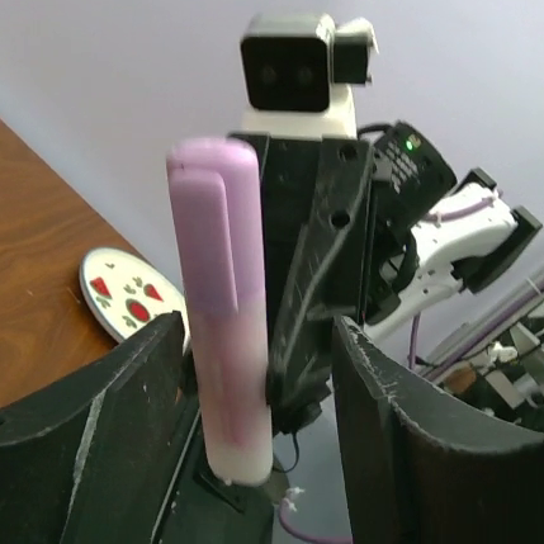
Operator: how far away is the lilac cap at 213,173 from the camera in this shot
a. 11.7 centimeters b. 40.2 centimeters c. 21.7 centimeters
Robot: a. 11.7 centimeters
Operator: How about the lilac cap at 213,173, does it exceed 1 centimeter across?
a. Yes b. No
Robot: a. Yes
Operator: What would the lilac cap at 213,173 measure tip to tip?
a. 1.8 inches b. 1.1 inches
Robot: a. 1.8 inches
